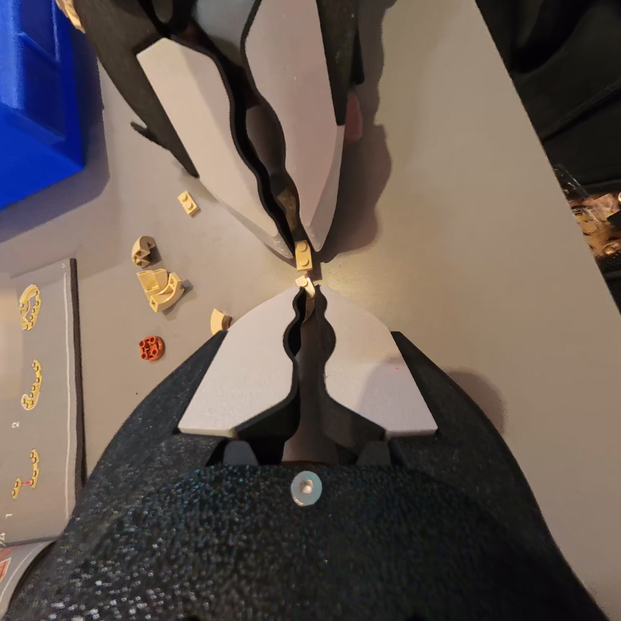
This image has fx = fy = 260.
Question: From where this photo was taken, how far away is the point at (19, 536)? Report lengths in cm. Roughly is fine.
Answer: ~16cm

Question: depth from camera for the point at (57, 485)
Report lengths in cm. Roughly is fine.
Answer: ~16cm

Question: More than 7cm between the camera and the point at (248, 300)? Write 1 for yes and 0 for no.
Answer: 1

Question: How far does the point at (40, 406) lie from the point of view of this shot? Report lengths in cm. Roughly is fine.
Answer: ~18cm

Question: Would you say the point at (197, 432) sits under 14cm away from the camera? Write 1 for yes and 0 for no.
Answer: 1

